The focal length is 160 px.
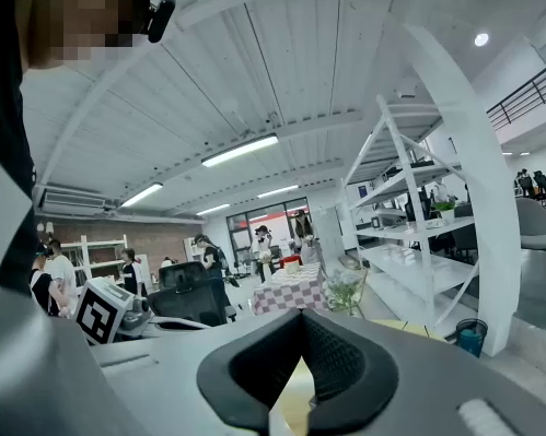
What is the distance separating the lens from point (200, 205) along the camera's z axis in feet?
15.901

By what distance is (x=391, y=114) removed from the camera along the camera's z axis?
2.770 ft

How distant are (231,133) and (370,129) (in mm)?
2312

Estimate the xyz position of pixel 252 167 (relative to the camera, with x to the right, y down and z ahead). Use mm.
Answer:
(-496, -1161, 3811)

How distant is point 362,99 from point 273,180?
9.703ft

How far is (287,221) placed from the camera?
449.4 cm

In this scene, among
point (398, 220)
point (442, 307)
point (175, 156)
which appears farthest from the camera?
point (175, 156)

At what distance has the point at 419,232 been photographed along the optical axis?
77.1 cm

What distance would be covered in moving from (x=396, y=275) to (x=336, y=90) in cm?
236.5

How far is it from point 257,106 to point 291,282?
2.187 metres

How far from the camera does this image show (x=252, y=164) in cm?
365.9

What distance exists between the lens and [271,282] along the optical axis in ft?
5.476

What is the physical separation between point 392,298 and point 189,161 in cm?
385.8

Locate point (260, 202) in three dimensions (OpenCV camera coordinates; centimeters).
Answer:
(-34.2, -42.9, 468.2)

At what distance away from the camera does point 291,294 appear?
143.8cm

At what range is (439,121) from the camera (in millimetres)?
849

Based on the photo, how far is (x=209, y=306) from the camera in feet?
3.558

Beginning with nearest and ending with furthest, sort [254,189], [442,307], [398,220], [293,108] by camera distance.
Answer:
[442,307] < [398,220] < [293,108] < [254,189]

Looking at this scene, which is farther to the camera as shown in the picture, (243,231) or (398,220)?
(243,231)

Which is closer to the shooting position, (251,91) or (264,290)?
(264,290)

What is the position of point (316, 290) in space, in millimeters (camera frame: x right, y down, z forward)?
(379, 651, 1367)

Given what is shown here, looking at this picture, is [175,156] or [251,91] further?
[175,156]

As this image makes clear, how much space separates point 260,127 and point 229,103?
3.186 ft
